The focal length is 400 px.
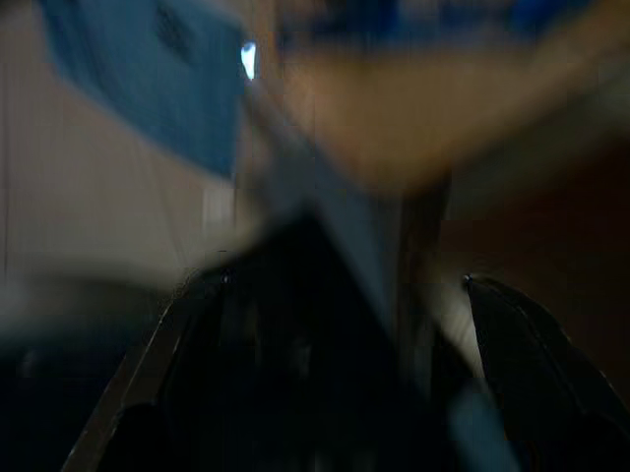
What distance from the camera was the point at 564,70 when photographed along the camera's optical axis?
0.18 m

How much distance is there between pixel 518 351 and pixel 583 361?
0.046 ft

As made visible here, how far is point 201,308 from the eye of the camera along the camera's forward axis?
0.09 meters

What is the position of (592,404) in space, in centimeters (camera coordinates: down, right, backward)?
(2.9, 4.6, -6.6)

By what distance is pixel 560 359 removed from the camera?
73 mm

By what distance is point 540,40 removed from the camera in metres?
0.19

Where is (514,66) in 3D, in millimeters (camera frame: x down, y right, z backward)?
(-76, 92, -184)

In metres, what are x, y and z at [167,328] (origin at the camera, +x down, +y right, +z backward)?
(0.020, -0.030, -0.081)

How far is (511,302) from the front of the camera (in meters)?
0.09

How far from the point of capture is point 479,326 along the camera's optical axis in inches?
4.41

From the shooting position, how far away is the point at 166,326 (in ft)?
0.27

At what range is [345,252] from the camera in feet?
3.12

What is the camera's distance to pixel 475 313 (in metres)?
0.11
